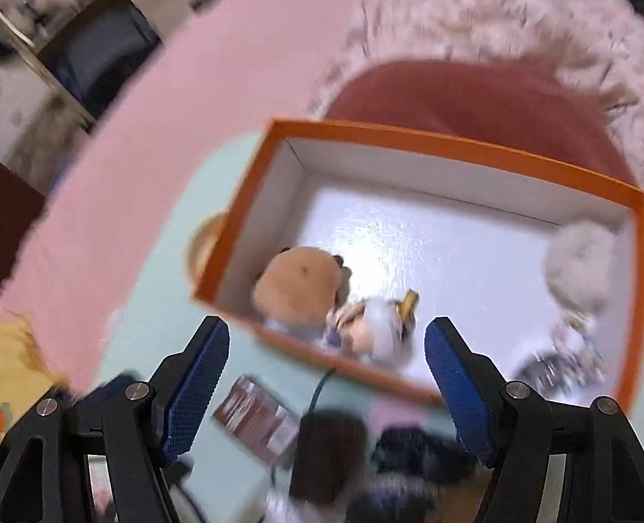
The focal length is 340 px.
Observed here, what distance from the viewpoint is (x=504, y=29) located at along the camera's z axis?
0.32 m

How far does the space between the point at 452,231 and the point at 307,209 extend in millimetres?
104

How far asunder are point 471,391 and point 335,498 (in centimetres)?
13.7

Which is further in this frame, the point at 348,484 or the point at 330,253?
the point at 330,253

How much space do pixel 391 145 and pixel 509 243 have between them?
0.10 meters

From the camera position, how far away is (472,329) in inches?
7.42

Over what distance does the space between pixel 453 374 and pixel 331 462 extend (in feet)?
0.34

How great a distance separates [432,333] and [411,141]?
113mm

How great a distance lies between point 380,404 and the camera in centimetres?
18.8

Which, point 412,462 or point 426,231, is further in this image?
point 426,231

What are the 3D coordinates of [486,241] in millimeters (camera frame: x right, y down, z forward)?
(107, -12, 200)

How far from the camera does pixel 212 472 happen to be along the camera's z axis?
193 mm

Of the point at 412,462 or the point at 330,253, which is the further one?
the point at 330,253

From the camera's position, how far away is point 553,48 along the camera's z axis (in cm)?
27.2

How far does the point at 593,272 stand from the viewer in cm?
15.1

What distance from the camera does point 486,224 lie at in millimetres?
202

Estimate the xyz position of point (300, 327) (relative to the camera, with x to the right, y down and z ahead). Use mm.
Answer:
(-13, 41, 205)

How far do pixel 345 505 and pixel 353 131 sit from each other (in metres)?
0.22

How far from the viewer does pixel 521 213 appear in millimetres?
189

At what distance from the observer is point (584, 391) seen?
150mm

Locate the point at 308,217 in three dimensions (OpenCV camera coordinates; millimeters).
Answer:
(-10, -32, 243)
